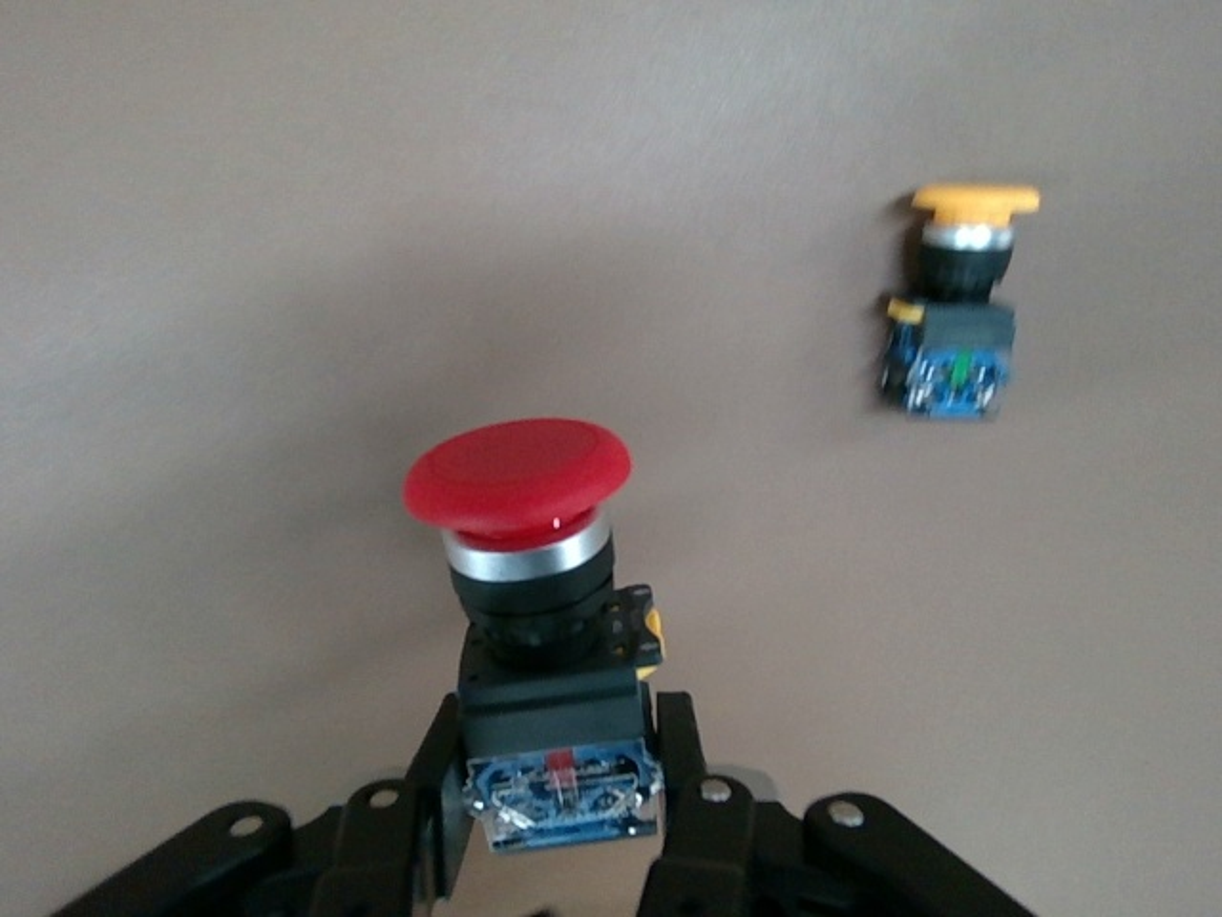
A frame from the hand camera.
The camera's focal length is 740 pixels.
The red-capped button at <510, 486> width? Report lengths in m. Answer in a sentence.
In reality, the red-capped button at <510, 486> is 0.036 meters wide.
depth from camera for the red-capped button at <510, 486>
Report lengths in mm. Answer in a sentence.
The estimated depth of the red-capped button at <510, 486> from the camera is 119 millimeters.
